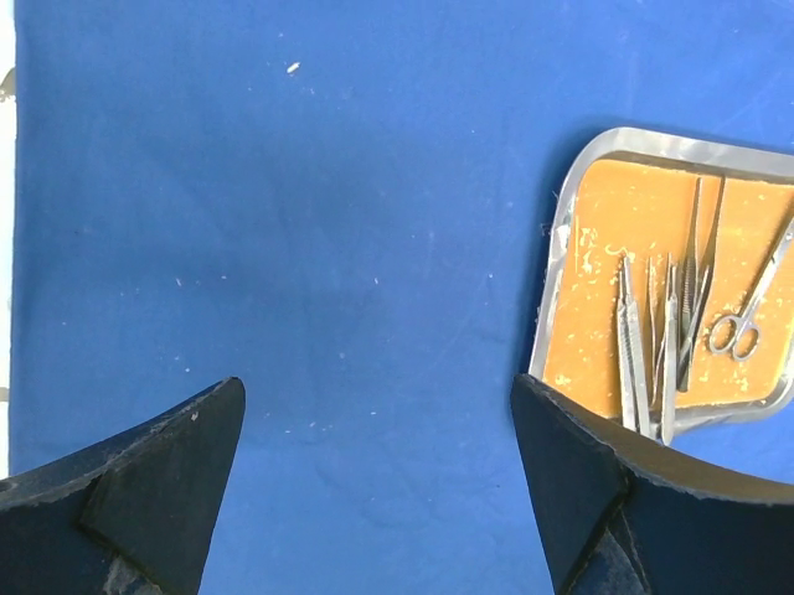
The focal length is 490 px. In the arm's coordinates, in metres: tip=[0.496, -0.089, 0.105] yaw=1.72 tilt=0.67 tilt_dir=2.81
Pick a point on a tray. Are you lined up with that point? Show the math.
Tray: pixel (558, 248)
Where the gripper would land, going straight down: (323, 310)
Gap right in the image ~ 0.120 m
Gap up in the image ~ 0.024 m
Image right, in the arm's axes = (cos(yaw), sin(yaw)) = (cos(1.72), sin(1.72)) = (-0.149, 0.989)
Image up, in the arm's axes = (-sin(yaw), cos(yaw)) = (-0.989, -0.149)
Move = gap right * image right + gap up * image up = 0.120 * (-0.149, 0.989) + 0.024 * (-0.989, -0.149) = (-0.042, 0.115) m
Goal = tip + move = (0.496, -0.089) + (-0.042, 0.115) = (0.454, 0.026) m
Length of the move = sqrt((-0.042)**2 + 0.115**2) = 0.122 m
Lined up (within 0.02 m)? 0.122 >= 0.02, so no
